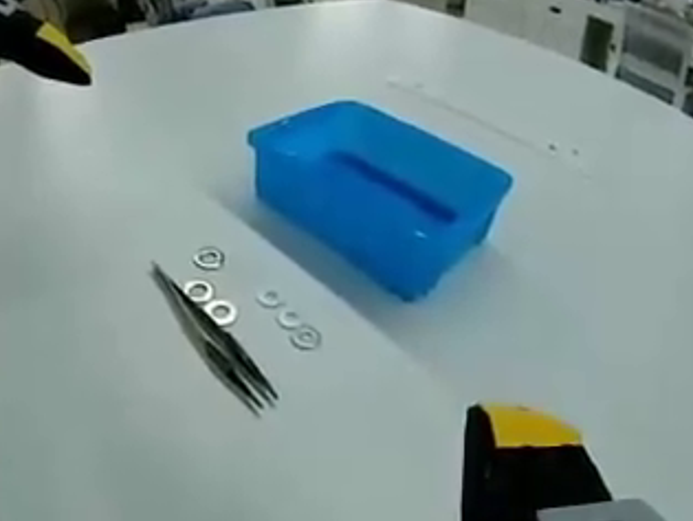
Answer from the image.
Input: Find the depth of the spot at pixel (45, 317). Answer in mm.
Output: 230 mm from the camera.
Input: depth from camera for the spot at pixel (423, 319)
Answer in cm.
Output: Depth: 28.5 cm.
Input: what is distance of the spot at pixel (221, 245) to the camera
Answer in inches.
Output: The depth is 12.1 in.
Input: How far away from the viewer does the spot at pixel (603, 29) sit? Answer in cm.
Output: 211.4 cm or so.
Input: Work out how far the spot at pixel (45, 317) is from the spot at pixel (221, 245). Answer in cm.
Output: Around 12.7 cm, point to point.
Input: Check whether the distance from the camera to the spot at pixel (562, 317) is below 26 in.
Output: yes
